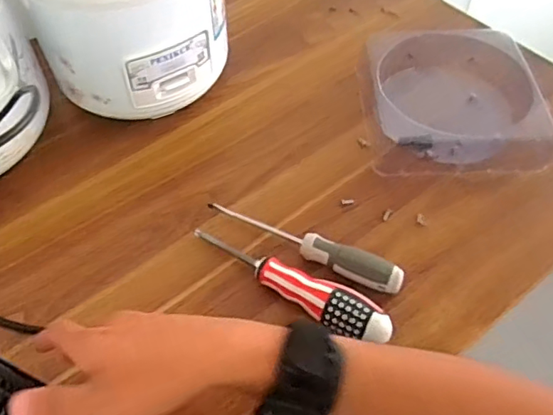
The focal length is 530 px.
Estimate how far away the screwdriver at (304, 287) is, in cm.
45.2
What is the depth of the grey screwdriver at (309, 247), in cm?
47.6
